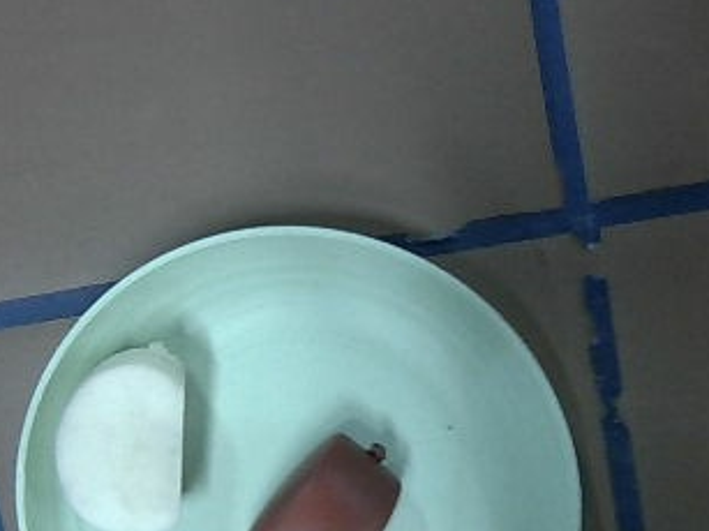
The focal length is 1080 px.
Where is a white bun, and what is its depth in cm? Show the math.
Location: (128, 442)
Opposite edges: (54, 437), (183, 441)
Apparent span = √((183 - 54)² + (441 - 437)²) = 129 px
Actual span ≈ 4.3 cm
Depth = focal length · actual span / apparent span = 1080 · 4.3 / 129 = 36.0 cm
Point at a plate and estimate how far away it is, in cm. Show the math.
Location: (451, 389)
Opposite edges: (17, 502), (580, 502)
Apparent span = 580 - 17 = 563 px
Actual span ≈ 18.9 cm
Depth = focal length · actual span / apparent span = 1080 · 18.9 / 563 = 36.3 cm
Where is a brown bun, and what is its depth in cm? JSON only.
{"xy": [319, 527], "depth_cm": 35.4}
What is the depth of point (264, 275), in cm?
36.2
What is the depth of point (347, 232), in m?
0.350
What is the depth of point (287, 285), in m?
0.363
